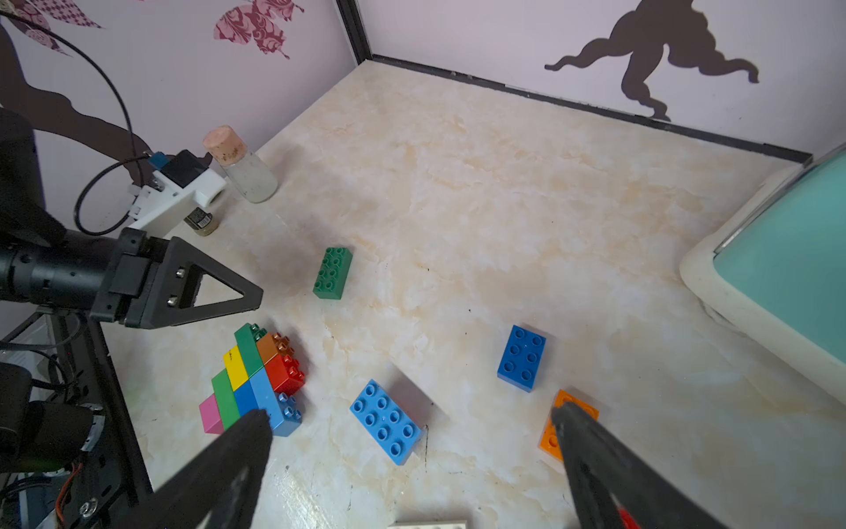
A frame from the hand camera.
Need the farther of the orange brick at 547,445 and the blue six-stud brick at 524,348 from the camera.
The blue six-stud brick is farther.
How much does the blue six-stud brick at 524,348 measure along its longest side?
Approximately 5.1 centimeters.
